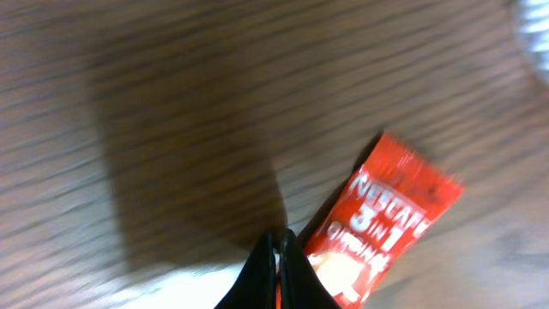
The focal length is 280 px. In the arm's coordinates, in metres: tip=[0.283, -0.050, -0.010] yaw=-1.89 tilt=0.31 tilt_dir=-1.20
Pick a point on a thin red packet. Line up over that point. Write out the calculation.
Thin red packet: at (399, 194)
Going straight down, the gripper lands at: (268, 248)
Offset right in the picture ≈ 0.045 m
Offset up in the picture ≈ 0.019 m
Picture right, in the arm's axes = (cos(yaw), sin(yaw)) = (cos(-1.89), sin(-1.89)) = (-0.314, -0.949)
Picture up, in the arm's axes = (-sin(yaw), cos(yaw)) = (0.949, -0.314)
Move = offset right × picture right + offset up × picture up = 0.045 × (-0.314, -0.949) + 0.019 × (0.949, -0.314) = (0.004, -0.049) m
Goal = tip + move = (0.283, -0.050) + (0.004, -0.049) = (0.287, -0.099) m
Distance to move = √(0.004² + (-0.049)²) = 0.049 m
Lined up before moving (within 0.02 m)? 0.049 ≥ 0.02, so no
